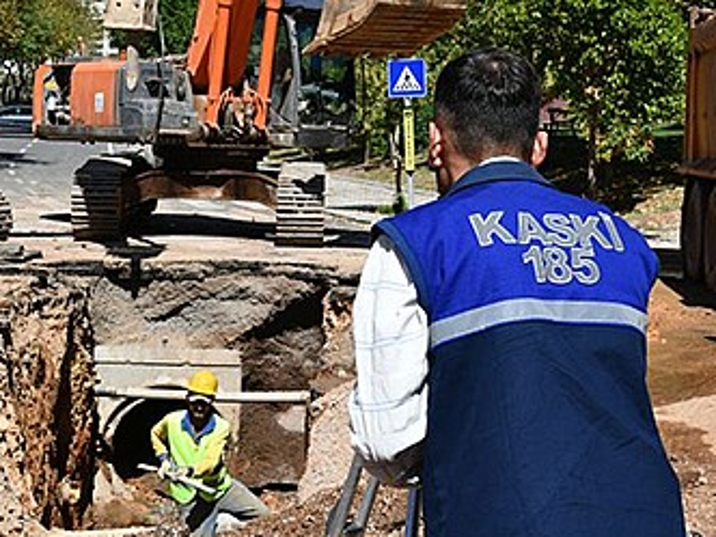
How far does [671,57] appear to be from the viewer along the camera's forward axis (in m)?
28.5

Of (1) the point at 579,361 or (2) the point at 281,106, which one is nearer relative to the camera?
(1) the point at 579,361

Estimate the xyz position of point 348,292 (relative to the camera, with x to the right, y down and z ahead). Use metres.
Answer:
(-0.09, 0.22, 16.92)

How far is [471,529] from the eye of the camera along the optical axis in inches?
126

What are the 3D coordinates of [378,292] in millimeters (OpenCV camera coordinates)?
(37, 43, 3304)

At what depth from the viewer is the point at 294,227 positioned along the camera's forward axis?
18.7 m

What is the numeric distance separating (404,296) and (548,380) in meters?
0.31

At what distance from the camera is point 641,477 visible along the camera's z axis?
3246 millimetres

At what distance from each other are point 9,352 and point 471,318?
985 cm

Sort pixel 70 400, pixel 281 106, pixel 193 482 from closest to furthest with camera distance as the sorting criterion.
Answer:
pixel 193 482
pixel 70 400
pixel 281 106

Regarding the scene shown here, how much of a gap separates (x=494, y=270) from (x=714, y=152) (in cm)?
1451

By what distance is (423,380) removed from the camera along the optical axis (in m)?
3.30

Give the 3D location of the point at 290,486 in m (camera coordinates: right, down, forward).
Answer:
(-0.61, 1.94, 16.22)

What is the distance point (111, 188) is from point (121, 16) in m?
4.67

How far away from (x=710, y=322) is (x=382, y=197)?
19691mm

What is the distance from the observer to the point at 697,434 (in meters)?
10.2

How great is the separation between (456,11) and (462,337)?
984 centimetres

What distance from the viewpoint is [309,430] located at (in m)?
15.1

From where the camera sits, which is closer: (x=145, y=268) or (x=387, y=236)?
(x=387, y=236)

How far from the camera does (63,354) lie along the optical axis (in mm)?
14780

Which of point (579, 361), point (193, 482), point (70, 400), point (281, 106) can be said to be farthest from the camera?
point (281, 106)

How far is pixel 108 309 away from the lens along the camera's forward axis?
16.7 m

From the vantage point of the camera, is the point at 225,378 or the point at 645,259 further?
the point at 225,378
